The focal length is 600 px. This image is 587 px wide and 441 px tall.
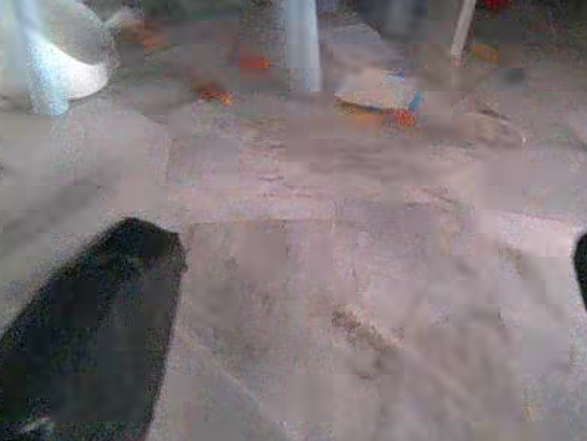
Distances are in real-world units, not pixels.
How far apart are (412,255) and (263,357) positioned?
0.359 m

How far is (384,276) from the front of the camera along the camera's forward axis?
3.664ft

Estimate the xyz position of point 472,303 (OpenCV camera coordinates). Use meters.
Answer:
(0.324, 0.149, 1.067)

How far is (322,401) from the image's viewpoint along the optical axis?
932 millimetres

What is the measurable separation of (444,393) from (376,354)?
124mm

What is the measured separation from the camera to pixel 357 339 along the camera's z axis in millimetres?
1014

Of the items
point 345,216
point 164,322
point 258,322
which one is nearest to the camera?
point 164,322

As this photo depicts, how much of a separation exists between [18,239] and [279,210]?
514 millimetres

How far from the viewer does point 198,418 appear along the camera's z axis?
92.1 centimetres

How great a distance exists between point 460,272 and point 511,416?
0.297 metres

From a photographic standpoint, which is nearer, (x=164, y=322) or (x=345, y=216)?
(x=164, y=322)

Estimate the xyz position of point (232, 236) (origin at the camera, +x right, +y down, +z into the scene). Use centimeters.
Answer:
(-11.9, 3.2, 120.0)

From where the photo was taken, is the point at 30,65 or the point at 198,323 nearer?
the point at 198,323

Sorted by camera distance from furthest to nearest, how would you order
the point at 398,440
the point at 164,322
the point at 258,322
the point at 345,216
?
1. the point at 345,216
2. the point at 258,322
3. the point at 398,440
4. the point at 164,322

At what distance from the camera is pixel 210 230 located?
1216 millimetres

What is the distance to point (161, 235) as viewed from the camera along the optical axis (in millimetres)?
94

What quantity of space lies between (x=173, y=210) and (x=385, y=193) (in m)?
0.451

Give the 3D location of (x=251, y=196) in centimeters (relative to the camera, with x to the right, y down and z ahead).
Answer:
(-8.7, -5.0, 129.2)

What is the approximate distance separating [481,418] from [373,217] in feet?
1.535

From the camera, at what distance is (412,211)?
125.1 centimetres

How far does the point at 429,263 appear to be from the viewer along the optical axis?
114.2 cm

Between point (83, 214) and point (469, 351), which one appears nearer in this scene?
point (469, 351)

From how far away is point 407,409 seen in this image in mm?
921
